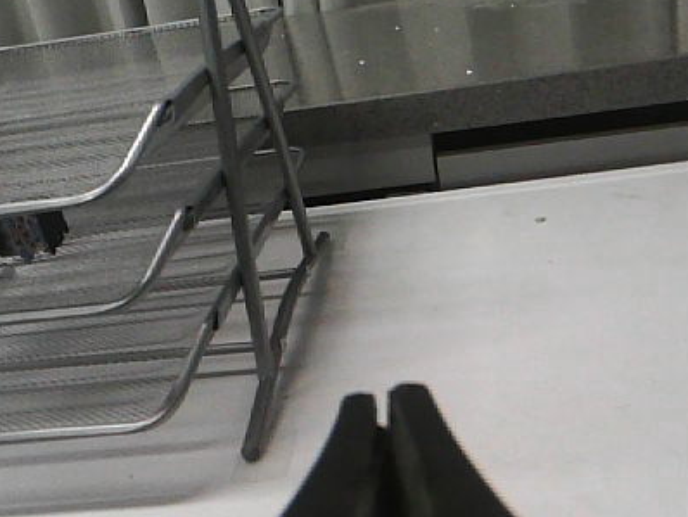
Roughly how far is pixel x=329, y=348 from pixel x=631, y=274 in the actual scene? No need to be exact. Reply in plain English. roughly 208 millimeters
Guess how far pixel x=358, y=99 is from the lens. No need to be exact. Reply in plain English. Estimated at 736 millimeters.
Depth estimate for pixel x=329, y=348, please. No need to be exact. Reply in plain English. The depth is 550 millimeters.
